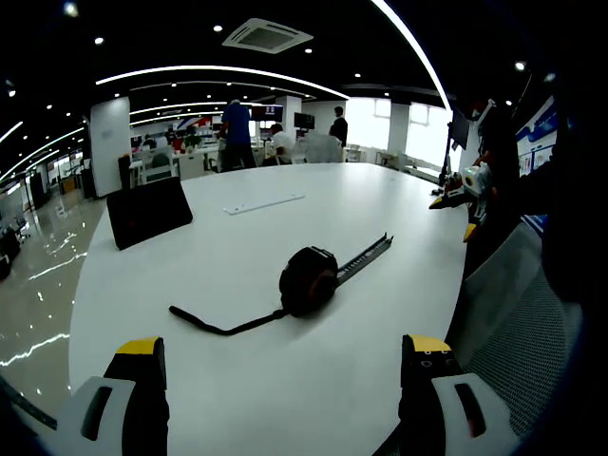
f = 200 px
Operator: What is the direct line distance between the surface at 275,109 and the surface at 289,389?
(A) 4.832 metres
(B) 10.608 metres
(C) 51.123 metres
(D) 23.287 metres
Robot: A
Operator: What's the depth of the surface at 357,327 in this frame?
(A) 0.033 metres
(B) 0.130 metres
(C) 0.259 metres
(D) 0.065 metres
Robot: C
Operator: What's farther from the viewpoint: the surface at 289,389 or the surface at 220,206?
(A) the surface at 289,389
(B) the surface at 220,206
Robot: B
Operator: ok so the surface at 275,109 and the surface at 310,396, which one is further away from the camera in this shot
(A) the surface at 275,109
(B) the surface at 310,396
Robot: A
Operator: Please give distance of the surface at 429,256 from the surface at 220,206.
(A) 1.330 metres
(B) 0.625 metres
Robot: B
